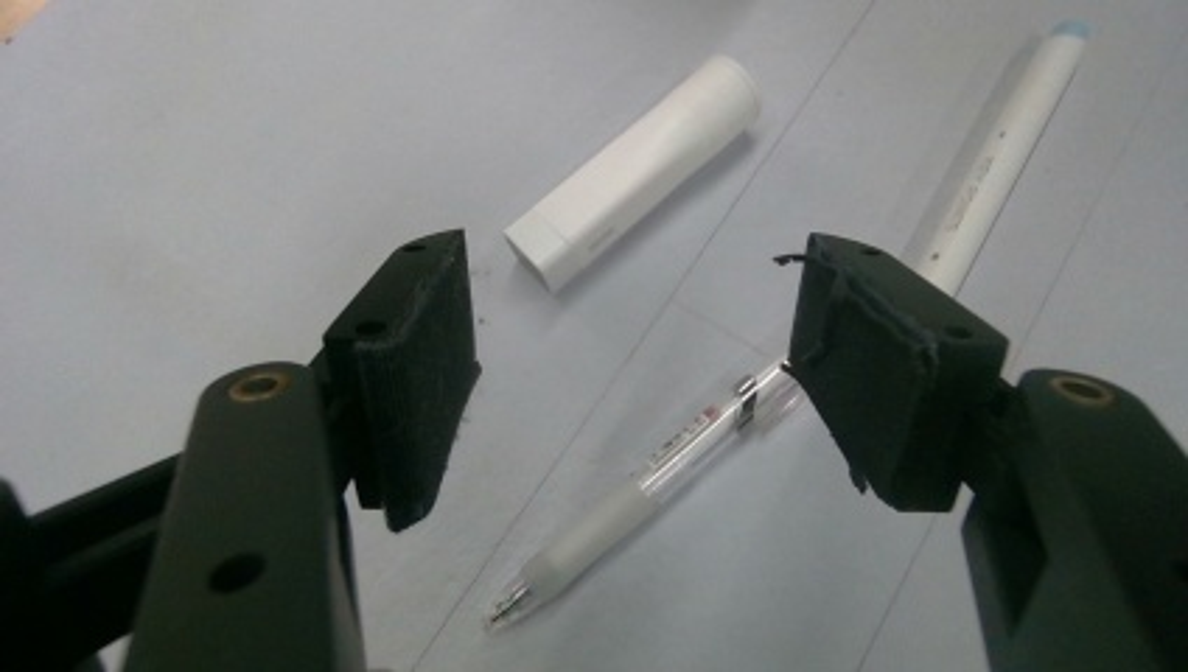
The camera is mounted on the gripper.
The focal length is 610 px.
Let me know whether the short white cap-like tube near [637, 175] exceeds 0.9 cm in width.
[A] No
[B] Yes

B

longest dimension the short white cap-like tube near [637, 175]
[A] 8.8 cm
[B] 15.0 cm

A

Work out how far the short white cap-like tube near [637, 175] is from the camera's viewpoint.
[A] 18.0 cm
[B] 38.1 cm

A

